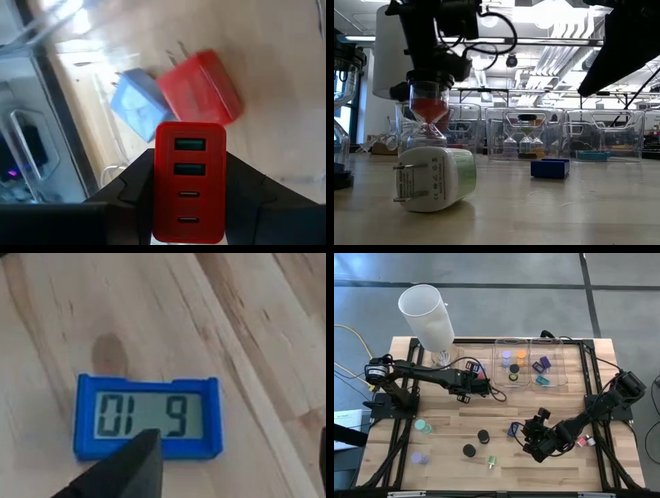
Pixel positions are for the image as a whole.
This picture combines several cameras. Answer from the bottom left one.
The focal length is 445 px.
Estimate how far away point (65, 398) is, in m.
0.201
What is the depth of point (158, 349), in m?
0.220
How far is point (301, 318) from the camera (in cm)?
24.5
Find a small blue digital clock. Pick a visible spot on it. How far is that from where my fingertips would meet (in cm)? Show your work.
Where the fingertips would meet: at (250, 443), depth: about 10.9 cm
Small blue digital clock: at (148, 417), depth: about 19.2 cm
Forward = object depth - fingertip depth = 19.2 - 10.9 = 8.3 cm
Right of the fingertips: about -3.6 cm
Down from the fingertips: about 0.3 cm
Straight-line distance = sqrt(forward^2 + right^2 + down^2) = sqrt(8.3^2 + (-3.6)^2 + 0.3^2) = 9.1 cm
